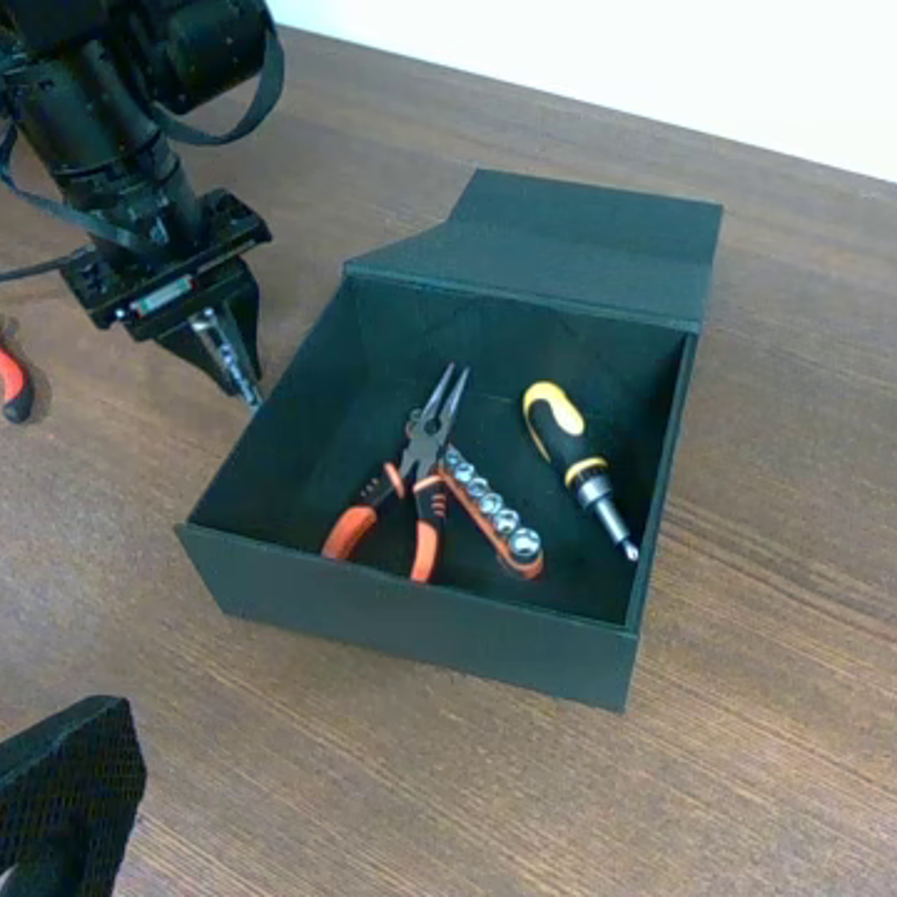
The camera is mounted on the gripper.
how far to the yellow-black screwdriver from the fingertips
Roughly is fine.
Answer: 36 centimetres
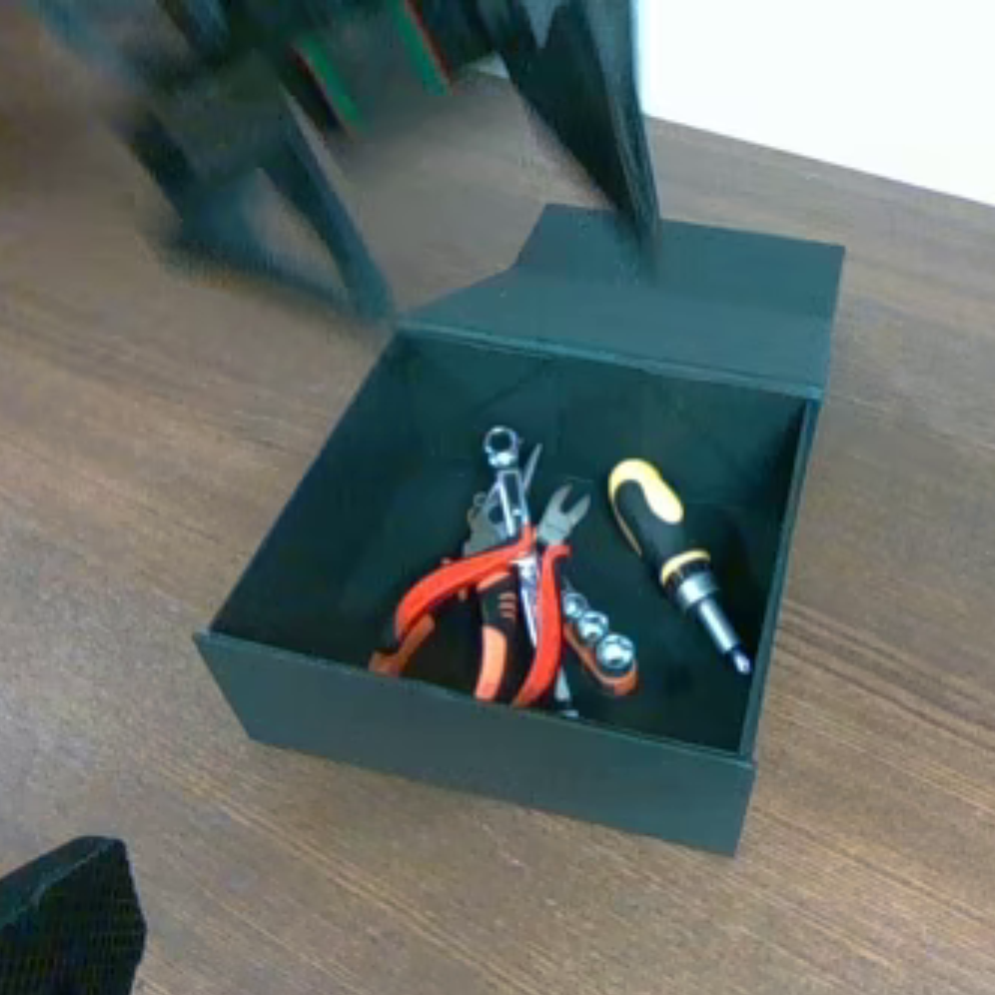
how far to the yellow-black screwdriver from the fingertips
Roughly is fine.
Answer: 36 centimetres
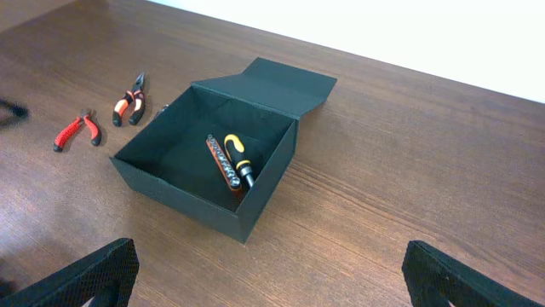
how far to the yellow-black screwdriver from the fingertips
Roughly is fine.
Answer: 36 centimetres
